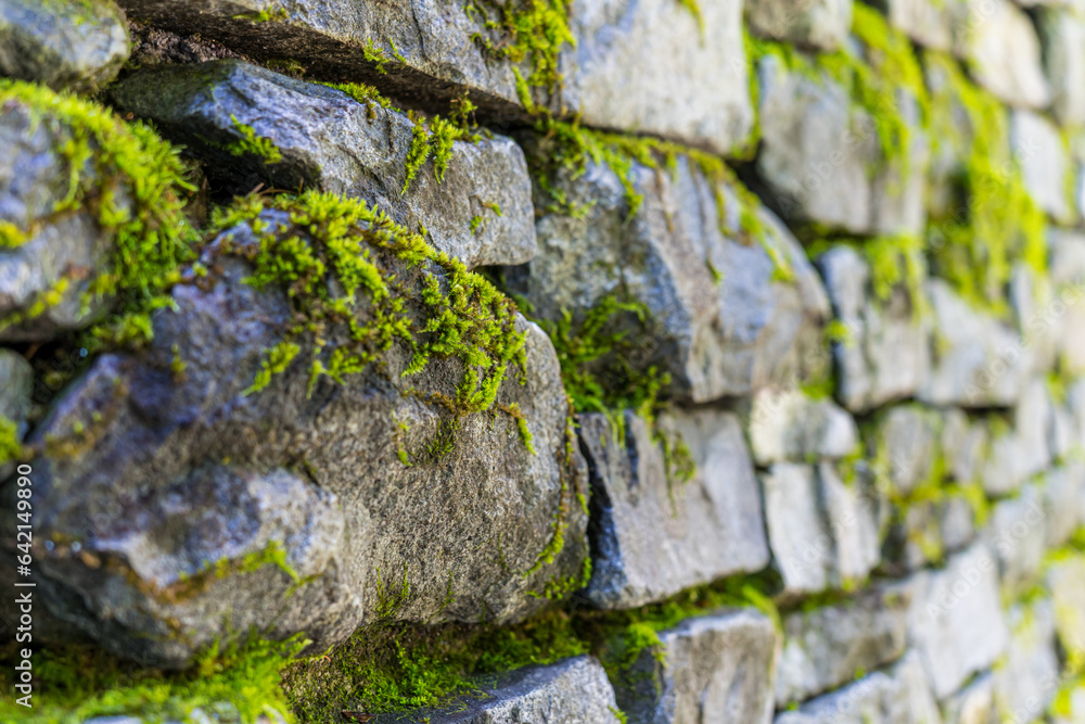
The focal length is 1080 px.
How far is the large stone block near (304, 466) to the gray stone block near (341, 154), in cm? 21.7
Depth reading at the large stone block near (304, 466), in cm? 67.4
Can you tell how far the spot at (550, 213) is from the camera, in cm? 96.1
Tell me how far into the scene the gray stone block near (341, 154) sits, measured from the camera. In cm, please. 73.9
